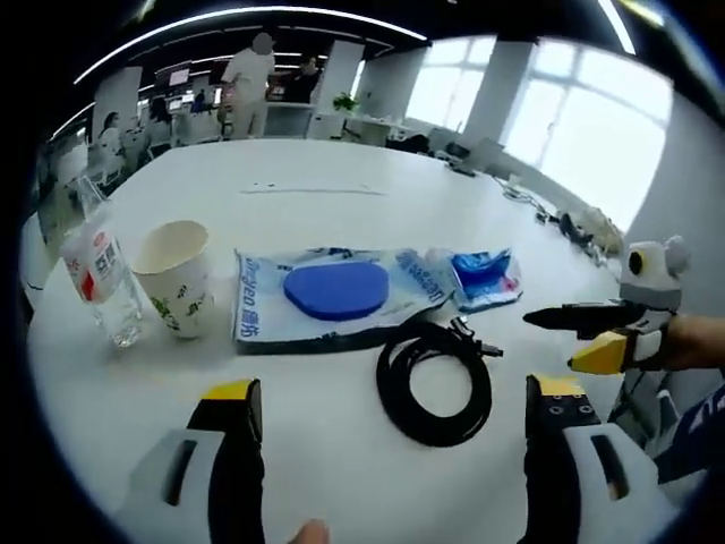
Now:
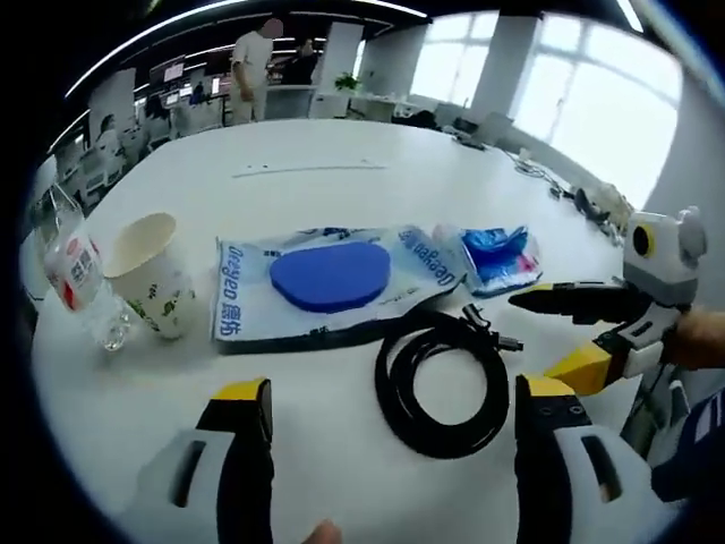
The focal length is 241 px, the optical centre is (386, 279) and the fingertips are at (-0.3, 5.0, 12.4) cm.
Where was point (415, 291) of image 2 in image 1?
[410, 305]
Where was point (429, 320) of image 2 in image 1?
[423, 329]
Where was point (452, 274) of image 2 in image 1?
[442, 292]
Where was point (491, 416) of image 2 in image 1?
[477, 409]
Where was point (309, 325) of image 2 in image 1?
[321, 331]
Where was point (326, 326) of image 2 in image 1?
[336, 332]
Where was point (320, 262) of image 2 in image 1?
[327, 277]
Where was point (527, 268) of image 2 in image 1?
[509, 287]
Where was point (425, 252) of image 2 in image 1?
[418, 272]
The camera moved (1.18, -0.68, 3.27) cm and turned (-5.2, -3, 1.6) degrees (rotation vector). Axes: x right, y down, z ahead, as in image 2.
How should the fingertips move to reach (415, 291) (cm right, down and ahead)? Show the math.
In image 1: (410, 305)
Lens distortion: small
With the camera's turn undone = (410, 305) rotated by (5.2, 3, -1.6) degrees = (423, 282)
Shift in y = 282 − 291 = -9 px, too small to triangulate
Depth by eye ≈ 19.5 cm
Right of the camera = (x − centre x) × depth / focal length = (415 − 386) × 19.5 / 241 = 2.3 cm
Down from the camera = (y − centre y) × depth / focal length = (291 − 279) × 19.5 / 241 = 1.0 cm
From the fingertips = (right, down, depth) − fingertips = (2.3, 1.0, 19.5) − (-0.3, 5.0, 12.4) = (2.6, -4.0, 7.1) cm
Between the fingers? no
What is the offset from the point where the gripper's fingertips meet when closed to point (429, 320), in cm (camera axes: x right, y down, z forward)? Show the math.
In image 1: (423, 329)
Lens distortion: small
With the camera's turn undone = (423, 329) rotated by (5.2, 3, -1.6) degrees = (436, 306)
Shift in y = 306 − 320 = -14 px
Pixels from centre = 306 − 279 = 27 px
Depth = (focal length × move down − pixels from centre × move ahead) / shift = (241 × (-0.68) − 27 × 3.27) / (-14) = (-163.88 − 88.29) / (-14) = -252.17 / (-14) = 18.0 cm
Right of the camera = (x − centre x) × depth / focal length = (429 − 386) × 18.0 / 241 = 3.2 cm
Down from the camera = (y − centre y) × depth / focal length = (320 − 279) × 18.0 / 241 = 3.1 cm
From the fingertips = (right, down, depth) − fingertips = (3.2, 3.1, 18.0) − (-0.3, 5.0, 12.4) = (3.5, -1.9, 5.6) cm
Between the fingers? no
